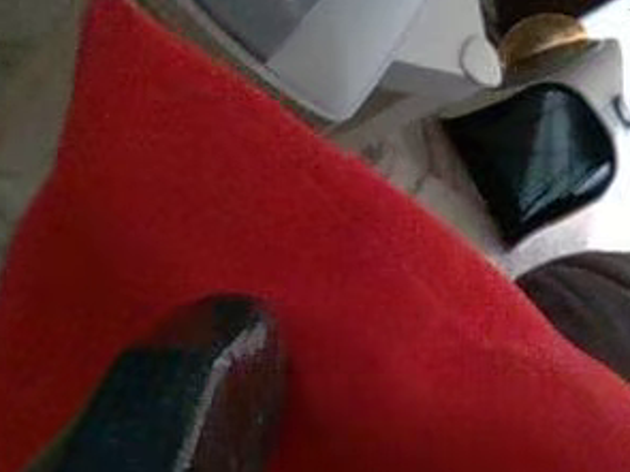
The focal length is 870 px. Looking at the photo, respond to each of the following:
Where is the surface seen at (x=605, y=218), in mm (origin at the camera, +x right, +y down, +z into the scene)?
(390, -24, 1119)

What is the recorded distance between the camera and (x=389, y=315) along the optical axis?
0.346ft

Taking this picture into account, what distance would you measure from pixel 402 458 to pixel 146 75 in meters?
0.06

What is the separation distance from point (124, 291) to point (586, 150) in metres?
0.99

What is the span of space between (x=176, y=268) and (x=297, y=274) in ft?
0.05

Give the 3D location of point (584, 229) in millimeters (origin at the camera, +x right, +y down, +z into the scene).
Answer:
(355, -9, 1101)

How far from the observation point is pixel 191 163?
112 mm

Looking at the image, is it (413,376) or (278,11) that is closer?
(413,376)

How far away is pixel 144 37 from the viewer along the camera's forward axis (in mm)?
122

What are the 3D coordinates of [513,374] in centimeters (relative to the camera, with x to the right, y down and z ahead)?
(2.5, 1.7, 10.4)

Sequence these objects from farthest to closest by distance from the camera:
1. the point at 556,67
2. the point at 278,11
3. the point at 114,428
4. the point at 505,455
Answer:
the point at 556,67, the point at 278,11, the point at 505,455, the point at 114,428

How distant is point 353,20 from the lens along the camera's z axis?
22.43 inches

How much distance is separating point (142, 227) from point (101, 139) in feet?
0.05

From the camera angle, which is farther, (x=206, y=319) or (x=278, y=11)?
(x=278, y=11)

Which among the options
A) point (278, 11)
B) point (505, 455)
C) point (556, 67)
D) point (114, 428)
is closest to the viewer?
point (114, 428)

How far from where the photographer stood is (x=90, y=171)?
0.11 m

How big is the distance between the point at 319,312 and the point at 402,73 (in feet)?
1.97

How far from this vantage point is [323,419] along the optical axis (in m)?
0.10

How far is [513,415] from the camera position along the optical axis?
0.326 feet

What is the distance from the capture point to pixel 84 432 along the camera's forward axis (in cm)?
6.8

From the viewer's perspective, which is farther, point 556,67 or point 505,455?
point 556,67

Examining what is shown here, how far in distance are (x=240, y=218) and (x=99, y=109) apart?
2.5 cm

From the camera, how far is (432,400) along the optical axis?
100 mm
